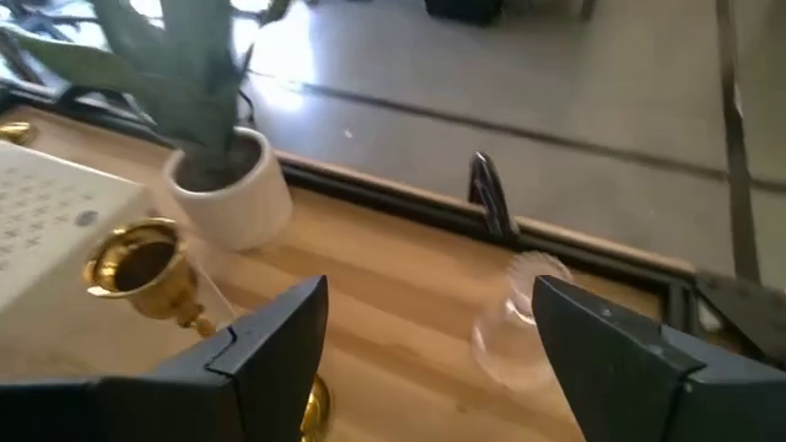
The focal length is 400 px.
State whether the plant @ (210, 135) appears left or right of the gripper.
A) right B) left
B
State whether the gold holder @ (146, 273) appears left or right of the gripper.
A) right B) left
B
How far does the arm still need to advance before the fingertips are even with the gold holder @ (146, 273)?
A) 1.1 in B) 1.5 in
A
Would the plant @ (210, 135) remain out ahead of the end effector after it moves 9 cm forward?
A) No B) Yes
B
